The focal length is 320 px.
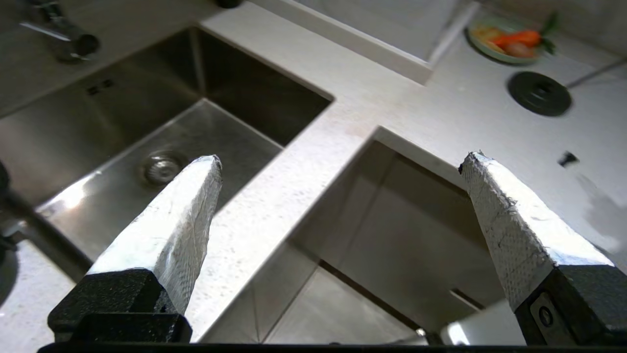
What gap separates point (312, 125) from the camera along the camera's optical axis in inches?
22.57

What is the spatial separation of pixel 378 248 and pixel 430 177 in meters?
0.37

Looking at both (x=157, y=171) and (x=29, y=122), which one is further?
(x=157, y=171)

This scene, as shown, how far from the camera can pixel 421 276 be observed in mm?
916

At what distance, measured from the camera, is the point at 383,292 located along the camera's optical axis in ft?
3.71

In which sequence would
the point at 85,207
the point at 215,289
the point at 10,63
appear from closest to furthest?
the point at 215,289 < the point at 10,63 < the point at 85,207

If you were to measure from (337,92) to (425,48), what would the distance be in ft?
0.67

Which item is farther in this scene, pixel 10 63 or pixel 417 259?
pixel 417 259

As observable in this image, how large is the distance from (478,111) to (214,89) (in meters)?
0.63

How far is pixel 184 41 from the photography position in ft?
2.39

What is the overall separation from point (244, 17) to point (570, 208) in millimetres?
771

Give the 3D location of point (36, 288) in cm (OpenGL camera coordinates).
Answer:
(-32.3, -12.5, -36.4)

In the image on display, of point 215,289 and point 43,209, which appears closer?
point 215,289

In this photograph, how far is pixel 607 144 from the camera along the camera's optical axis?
64.8 cm

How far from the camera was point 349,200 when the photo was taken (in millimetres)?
848

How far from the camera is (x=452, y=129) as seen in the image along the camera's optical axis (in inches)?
24.39

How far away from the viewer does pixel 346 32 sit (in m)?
0.71

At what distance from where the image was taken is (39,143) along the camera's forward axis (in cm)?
57.6

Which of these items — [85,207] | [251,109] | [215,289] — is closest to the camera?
[215,289]

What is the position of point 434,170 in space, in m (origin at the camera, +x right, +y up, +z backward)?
(0.222, 0.018, -0.599)

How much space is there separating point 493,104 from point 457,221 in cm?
26.0

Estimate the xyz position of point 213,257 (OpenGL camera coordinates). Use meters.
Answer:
(-0.132, -0.099, -0.411)

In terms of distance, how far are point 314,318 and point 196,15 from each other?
3.523ft
